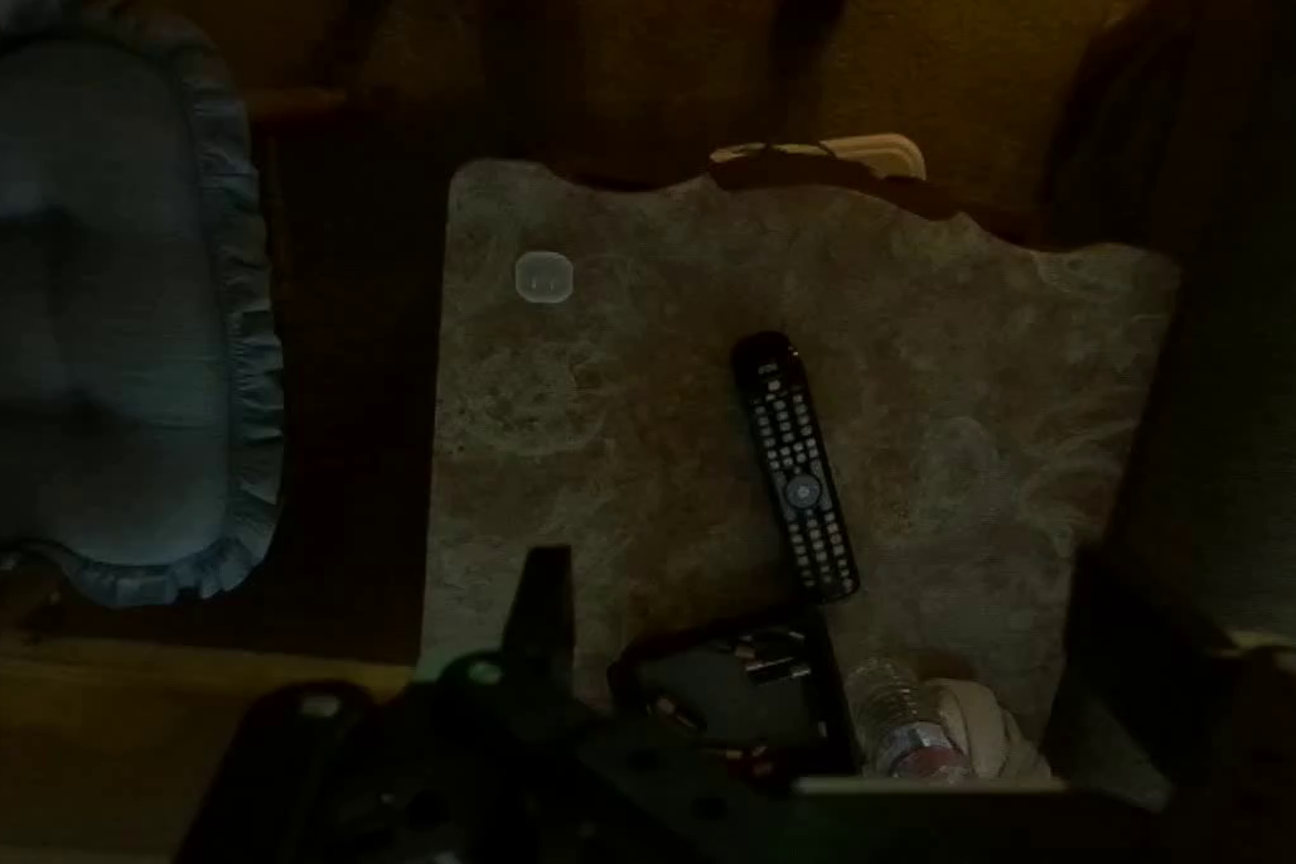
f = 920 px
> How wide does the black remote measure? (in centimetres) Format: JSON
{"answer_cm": 4.5}
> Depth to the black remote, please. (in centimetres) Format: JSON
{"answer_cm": 64.1}
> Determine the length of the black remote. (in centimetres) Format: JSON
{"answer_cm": 20.5}
